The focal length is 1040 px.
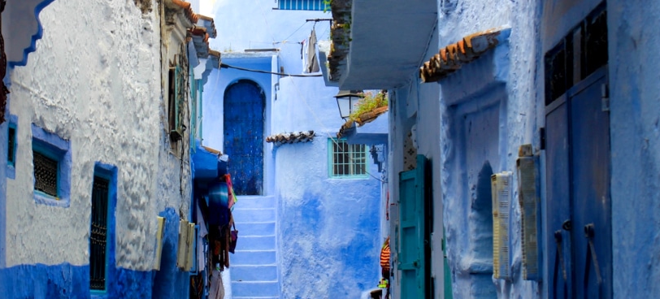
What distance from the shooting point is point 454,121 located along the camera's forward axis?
8.27m

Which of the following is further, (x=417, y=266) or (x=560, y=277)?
(x=417, y=266)

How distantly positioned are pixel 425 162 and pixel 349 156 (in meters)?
14.4

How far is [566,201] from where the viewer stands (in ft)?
17.0

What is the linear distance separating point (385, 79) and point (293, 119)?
42.6 feet

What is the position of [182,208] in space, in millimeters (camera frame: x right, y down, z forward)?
(-2175, 868, 15258)

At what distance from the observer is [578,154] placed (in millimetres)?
4906

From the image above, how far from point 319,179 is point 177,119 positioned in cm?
1077

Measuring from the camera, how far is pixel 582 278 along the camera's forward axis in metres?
4.90

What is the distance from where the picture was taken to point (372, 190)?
80.6ft

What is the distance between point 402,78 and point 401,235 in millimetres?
1871

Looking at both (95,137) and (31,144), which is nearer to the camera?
(31,144)

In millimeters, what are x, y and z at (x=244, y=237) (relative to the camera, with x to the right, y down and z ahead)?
(-2117, 2178, 25622)

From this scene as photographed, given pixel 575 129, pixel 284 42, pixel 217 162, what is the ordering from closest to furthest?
1. pixel 575 129
2. pixel 217 162
3. pixel 284 42

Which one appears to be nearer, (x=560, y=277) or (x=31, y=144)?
(x=560, y=277)

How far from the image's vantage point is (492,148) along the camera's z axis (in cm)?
742

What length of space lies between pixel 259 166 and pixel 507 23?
74.6ft

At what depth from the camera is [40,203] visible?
27.1 ft

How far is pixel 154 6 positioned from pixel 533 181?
24.3ft

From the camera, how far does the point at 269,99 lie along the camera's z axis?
94.0 ft

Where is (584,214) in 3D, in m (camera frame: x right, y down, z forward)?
(1.15, 0.30, 4.81)

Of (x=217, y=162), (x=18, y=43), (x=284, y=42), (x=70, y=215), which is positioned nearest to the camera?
(x=18, y=43)

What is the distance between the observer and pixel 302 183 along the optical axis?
81.4 feet
